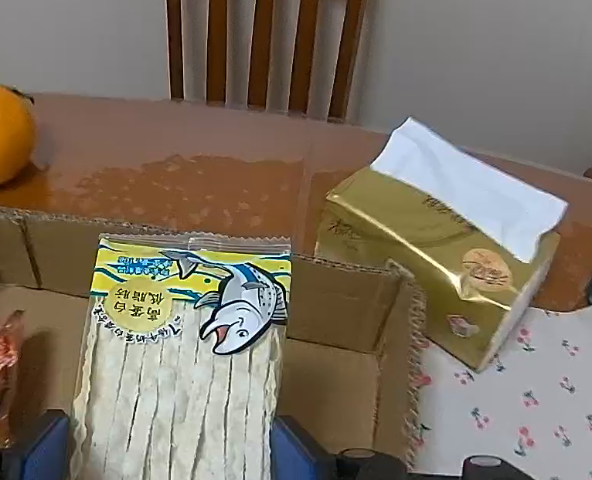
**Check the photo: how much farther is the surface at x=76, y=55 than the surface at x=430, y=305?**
86.3 cm.

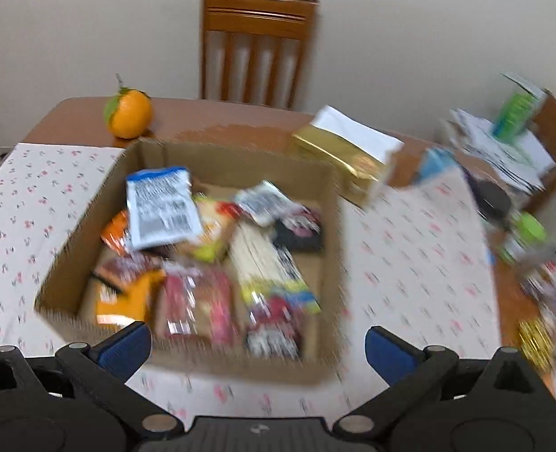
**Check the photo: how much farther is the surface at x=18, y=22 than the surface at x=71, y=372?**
85.5 cm.

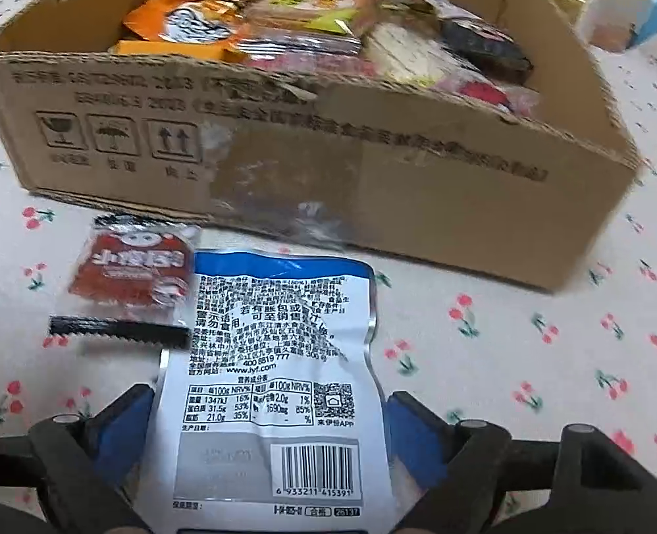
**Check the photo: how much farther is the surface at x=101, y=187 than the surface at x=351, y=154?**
3.0 cm.

